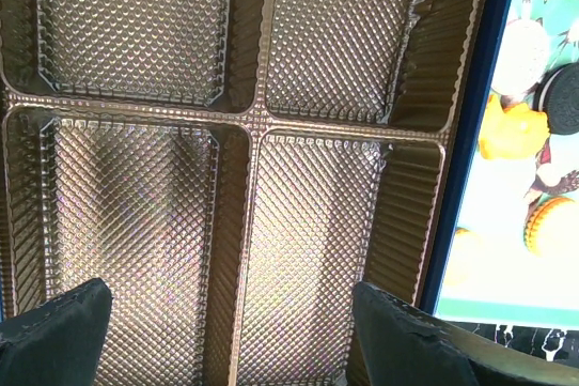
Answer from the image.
Does the end effector need a leftward or rightward shift to align with the black cookie?
Answer: right
How far away along the pointing direction is the black cookie from the gripper fingertips, in centimeters? Number only.
Answer: 16.2
